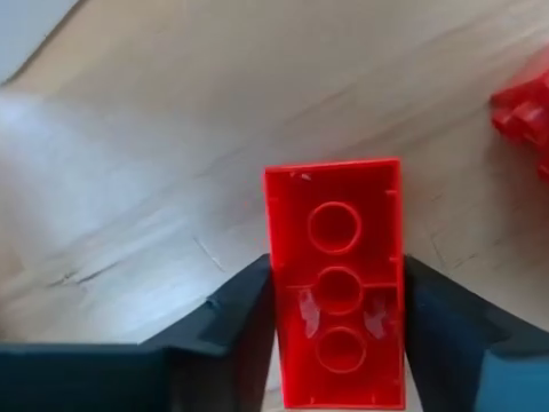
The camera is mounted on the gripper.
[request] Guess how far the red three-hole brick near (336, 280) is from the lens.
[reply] 9.2 centimeters
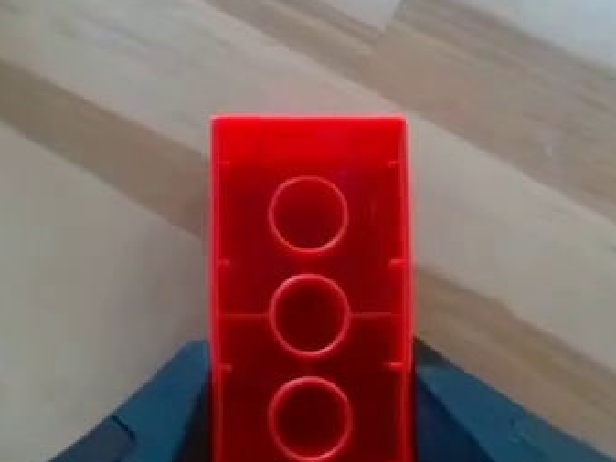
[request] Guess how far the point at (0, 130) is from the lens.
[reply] 11.1 centimeters
